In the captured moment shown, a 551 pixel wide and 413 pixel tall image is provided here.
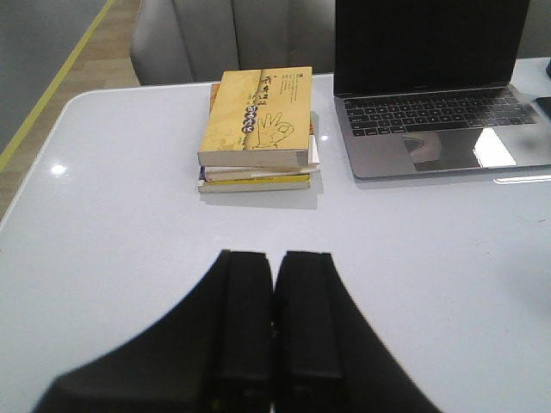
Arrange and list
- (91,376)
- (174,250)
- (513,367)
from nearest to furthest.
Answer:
(91,376) < (513,367) < (174,250)

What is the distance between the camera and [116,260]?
507 millimetres

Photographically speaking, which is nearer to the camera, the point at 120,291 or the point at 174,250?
the point at 120,291

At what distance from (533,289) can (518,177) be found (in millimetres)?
179

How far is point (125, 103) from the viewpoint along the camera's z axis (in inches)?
29.93

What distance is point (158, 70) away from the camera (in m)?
0.953

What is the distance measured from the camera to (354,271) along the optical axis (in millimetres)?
476

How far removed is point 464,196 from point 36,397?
52.5 cm

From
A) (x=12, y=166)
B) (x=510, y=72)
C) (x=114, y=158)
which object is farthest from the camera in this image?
(x=12, y=166)

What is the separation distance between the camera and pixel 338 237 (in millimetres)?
514

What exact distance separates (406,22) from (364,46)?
7.1cm

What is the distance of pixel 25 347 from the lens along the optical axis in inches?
17.03

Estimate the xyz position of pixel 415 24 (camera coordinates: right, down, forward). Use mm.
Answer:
(217, -254, 664)

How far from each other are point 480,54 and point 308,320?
735 mm

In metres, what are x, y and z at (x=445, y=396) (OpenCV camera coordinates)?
(0.150, 0.185, 0.377)

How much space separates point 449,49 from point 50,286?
26.21 inches

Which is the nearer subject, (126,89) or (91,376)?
(91,376)

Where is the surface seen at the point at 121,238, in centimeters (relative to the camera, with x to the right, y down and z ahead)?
(-19.3, 6.4, 53.1)

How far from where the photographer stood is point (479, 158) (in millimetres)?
590

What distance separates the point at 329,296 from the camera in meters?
0.093

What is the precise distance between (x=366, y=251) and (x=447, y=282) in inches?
3.60

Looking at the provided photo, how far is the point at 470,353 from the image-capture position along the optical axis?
404mm
